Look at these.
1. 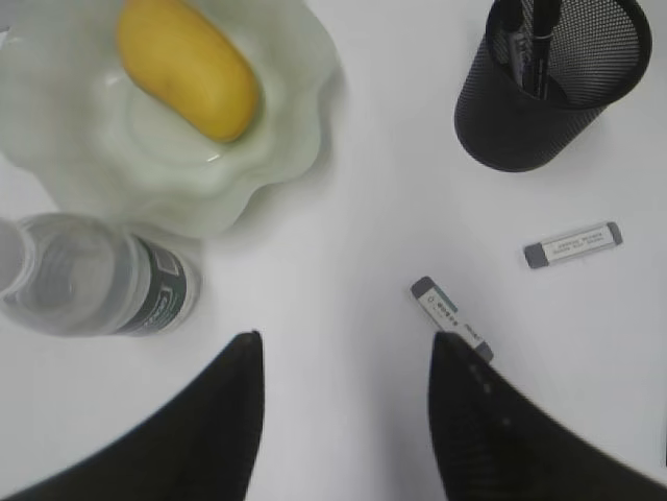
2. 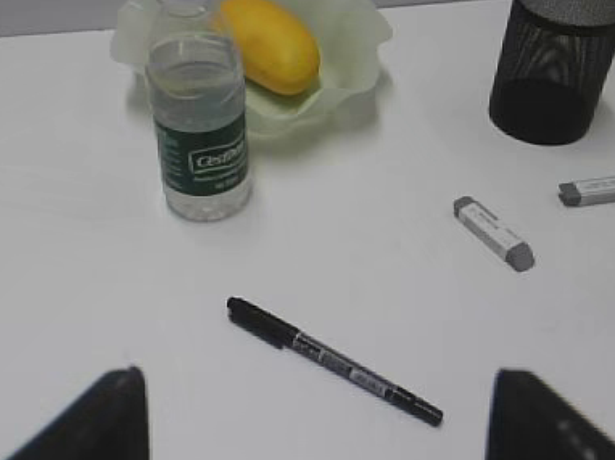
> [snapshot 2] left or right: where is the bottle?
left
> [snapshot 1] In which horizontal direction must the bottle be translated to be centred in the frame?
right
